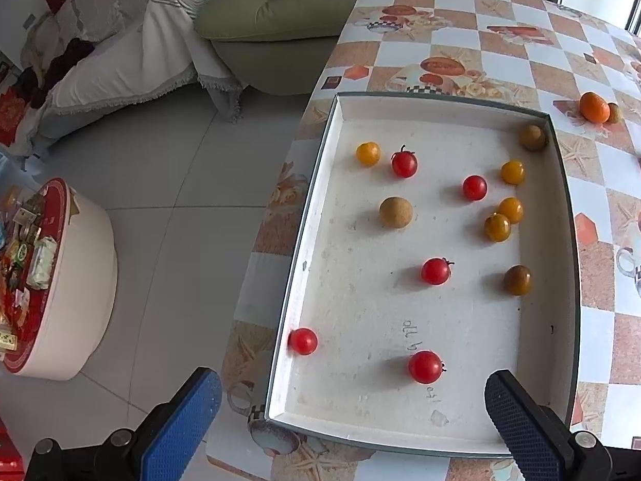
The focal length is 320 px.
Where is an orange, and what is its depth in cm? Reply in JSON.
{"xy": [593, 105], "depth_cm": 23.3}
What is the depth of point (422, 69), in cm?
30.7
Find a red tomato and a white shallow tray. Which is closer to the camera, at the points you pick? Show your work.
Red tomato: at (424, 365), depth ≈ 20.0 cm
White shallow tray: at (355, 286), depth ≈ 24.4 cm
Depths: 20.0 < 24.4
Answer: red tomato
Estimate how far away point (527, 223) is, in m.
0.236
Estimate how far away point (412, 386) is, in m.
0.215
